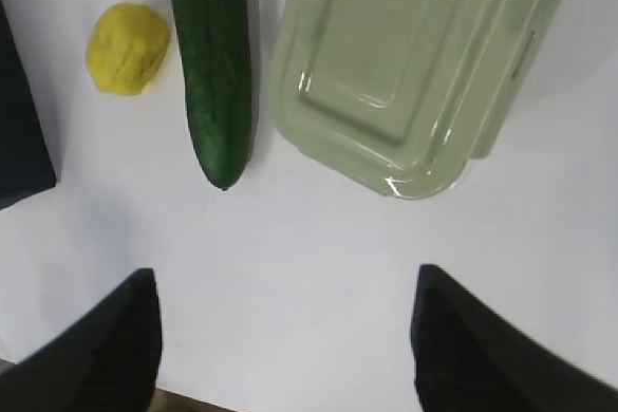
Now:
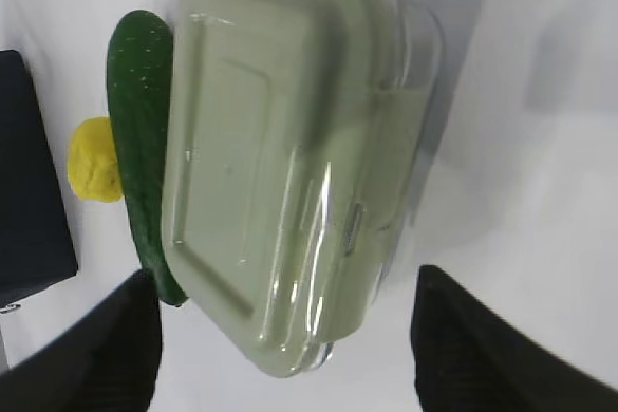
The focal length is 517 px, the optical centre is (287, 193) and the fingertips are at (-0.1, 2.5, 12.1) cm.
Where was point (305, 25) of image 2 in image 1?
out of view
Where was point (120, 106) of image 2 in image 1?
out of view
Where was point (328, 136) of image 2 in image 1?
out of view
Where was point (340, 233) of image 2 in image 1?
[513, 55]
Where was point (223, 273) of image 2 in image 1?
[360, 114]
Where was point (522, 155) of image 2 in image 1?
out of view
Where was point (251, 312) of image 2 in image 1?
[403, 140]
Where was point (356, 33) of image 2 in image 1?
out of view
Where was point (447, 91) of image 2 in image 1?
out of view
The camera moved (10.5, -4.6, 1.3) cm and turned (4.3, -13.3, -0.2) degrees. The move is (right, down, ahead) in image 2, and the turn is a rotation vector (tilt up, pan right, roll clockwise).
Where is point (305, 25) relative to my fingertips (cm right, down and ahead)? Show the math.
Same point in image 1: out of view, so can't triangulate
Depth by eye ~ 13.9 cm
Right of the camera = (x - centre x) * depth / focal length = (305 - 287) * 13.9 / 517 = 0.5 cm
Down from the camera = (y - centre y) * depth / focal length = (25 - 193) * 13.9 / 517 = -4.5 cm
From the fingertips = (right, down, depth) - fingertips = (0.5, -4.5, 13.9) - (-0.1, 2.5, 12.1) = (0.6, -7.0, 1.8) cm
Would the fingertips close on that exact spot? no
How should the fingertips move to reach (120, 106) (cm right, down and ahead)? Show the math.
Same point in image 1: out of view, so can't triangulate
Depth by eye ~ 28.0 cm
Right of the camera = (x - centre x) * depth / focal length = (120 - 287) * 28.0 / 517 = -9.0 cm
Down from the camera = (y - centre y) * depth / focal length = (106 - 193) * 28.0 / 517 = -4.7 cm
From the fingertips = (right, down, depth) - fingertips = (-9.0, -4.7, 28.0) - (-0.1, 2.5, 12.1) = (-8.9, -7.2, 15.9) cm
Would the fingertips close on that exact spot? no
